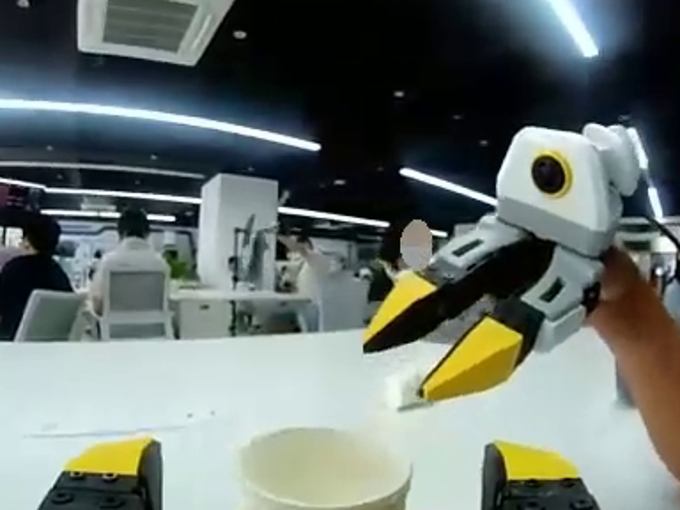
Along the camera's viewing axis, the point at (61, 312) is 1.38 m out.
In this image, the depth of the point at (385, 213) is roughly 5.75 m.
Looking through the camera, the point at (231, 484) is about 0.30 m away.
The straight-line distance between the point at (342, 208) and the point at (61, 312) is 4.75 m.
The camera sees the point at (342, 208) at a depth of 5.83 m.
